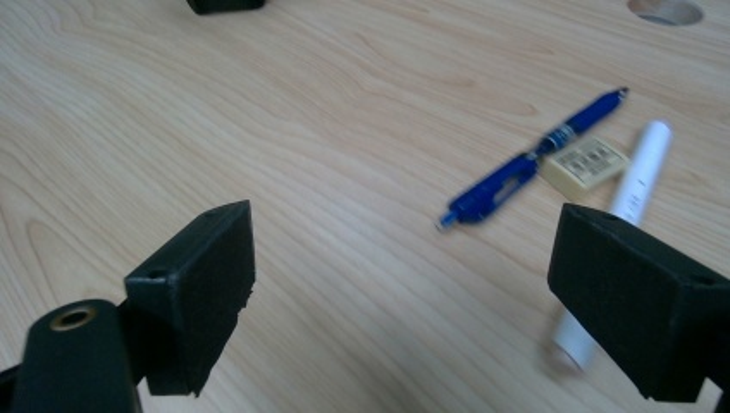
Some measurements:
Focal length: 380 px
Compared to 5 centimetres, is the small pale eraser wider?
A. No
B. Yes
A. No
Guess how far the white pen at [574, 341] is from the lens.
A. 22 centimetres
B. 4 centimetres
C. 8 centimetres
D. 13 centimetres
D. 13 centimetres
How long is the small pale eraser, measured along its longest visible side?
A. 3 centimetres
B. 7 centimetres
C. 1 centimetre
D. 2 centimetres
A. 3 centimetres
